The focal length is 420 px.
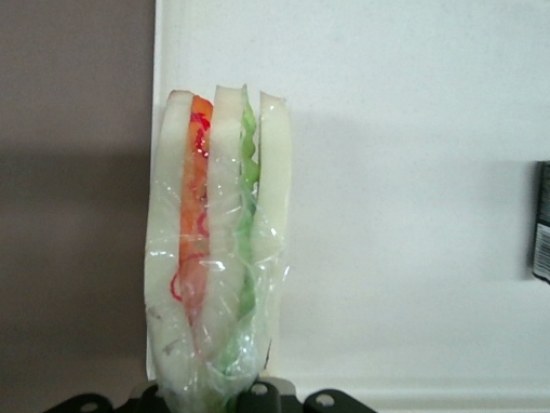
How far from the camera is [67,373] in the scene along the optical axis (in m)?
0.250

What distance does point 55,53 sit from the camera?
0.688ft

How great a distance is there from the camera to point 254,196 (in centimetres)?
12.1

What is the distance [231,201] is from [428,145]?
16.0cm

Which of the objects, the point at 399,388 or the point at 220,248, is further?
the point at 399,388

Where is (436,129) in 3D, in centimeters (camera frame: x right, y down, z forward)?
(9.2, -4.4, 23.6)

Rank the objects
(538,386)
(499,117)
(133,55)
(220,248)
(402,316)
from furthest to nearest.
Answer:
(538,386)
(402,316)
(499,117)
(133,55)
(220,248)

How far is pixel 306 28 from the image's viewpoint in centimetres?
21.7

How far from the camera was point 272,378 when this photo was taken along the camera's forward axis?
0.128 meters

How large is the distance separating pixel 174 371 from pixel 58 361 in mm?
180

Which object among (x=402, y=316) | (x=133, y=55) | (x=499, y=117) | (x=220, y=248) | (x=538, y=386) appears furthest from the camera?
(x=538, y=386)

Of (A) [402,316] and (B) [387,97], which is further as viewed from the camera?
(A) [402,316]

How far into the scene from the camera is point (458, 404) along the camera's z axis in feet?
0.922

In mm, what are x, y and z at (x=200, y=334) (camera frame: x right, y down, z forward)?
(-19, 33, 109)

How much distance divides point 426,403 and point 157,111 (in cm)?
25.0

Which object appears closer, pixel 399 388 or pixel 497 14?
pixel 497 14

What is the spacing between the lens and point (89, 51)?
211mm

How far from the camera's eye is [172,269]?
0.113 metres

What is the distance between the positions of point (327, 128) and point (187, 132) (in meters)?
0.120

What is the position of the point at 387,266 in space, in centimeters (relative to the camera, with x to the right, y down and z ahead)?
(6.8, 3.6, 25.3)

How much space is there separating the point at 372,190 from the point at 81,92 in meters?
0.166

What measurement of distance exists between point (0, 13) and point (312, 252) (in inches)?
7.99

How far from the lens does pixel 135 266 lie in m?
0.239
